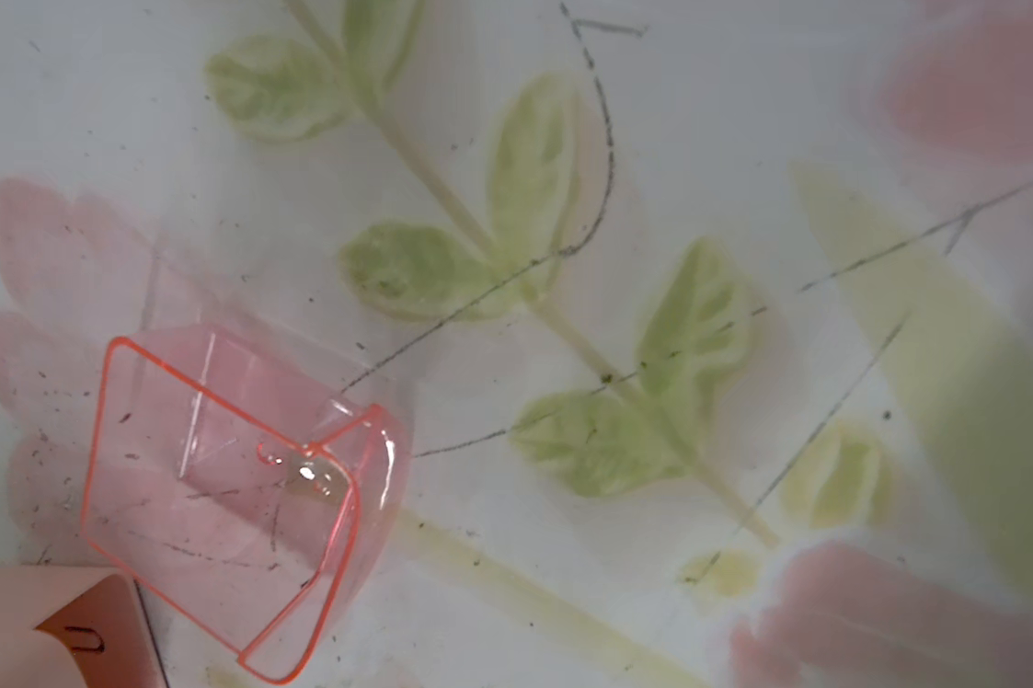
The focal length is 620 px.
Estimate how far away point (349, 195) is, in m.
0.129
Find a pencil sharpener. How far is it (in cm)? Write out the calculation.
Location: (244, 487)
Endpoints: (95, 431), (372, 567)
Apparent span = sqrt((372 - 95)^2 + (567 - 431)^2) = 309 px
True span ≈ 8.4 cm
Depth = focal length * true span / apparent span = 620 * 8.4 / 309 = 16.9 cm
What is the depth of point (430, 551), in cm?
14.9
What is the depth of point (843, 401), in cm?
11.3
